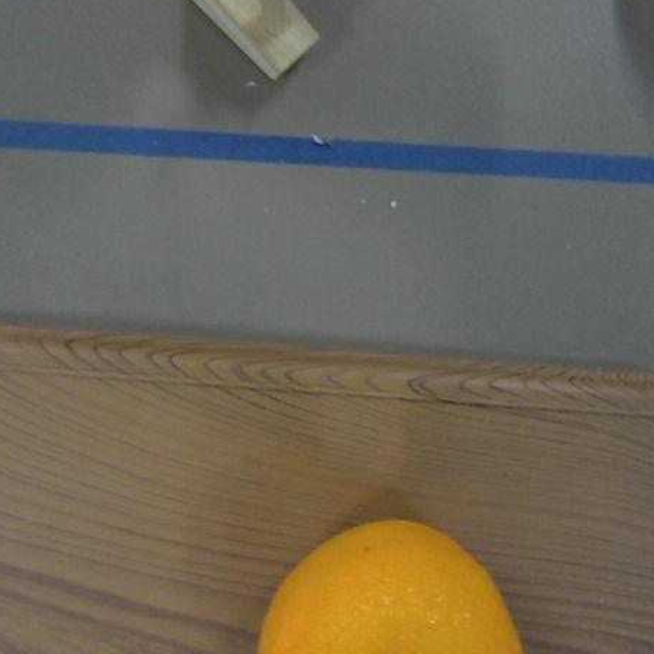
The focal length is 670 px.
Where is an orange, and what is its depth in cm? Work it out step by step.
Pixel: (388, 588)
Edge pixels: (281, 586), (495, 586)
Size in the image = 495 − 281 = 214 px
True size ≈ 6.4 cm
Depth = focal length × true size ÷ size in the image = 670 × 6.4 ÷ 214 = 20.0 cm
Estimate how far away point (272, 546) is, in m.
0.223
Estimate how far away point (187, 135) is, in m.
0.240
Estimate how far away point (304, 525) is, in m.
0.224
